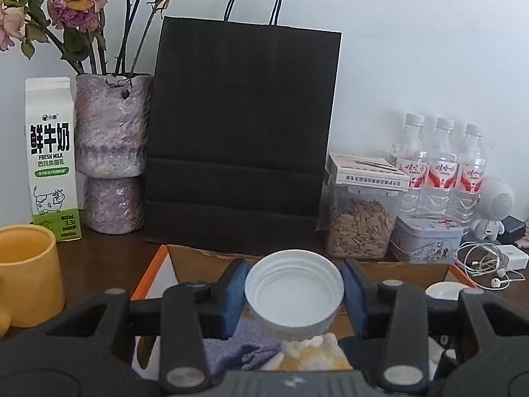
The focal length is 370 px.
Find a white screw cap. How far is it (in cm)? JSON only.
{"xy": [294, 295], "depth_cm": 13.2}
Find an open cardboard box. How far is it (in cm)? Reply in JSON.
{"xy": [158, 271], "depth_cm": 32.7}
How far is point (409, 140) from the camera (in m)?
0.614
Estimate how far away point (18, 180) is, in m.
0.578
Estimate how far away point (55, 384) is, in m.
0.048
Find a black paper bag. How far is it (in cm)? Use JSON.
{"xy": [243, 138], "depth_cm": 50.2}
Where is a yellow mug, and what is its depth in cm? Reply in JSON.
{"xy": [15, 280], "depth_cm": 26.3}
